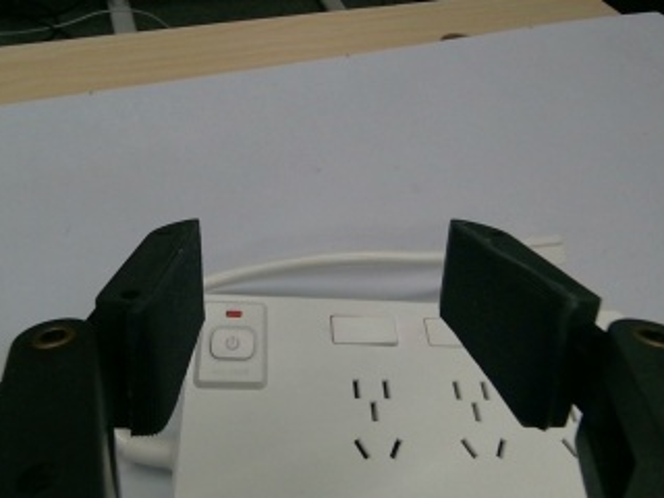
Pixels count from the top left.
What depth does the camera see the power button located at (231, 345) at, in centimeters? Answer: 18.6
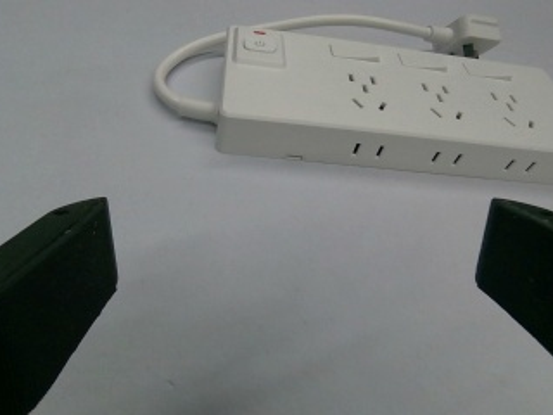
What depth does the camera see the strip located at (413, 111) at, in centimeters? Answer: 20.0
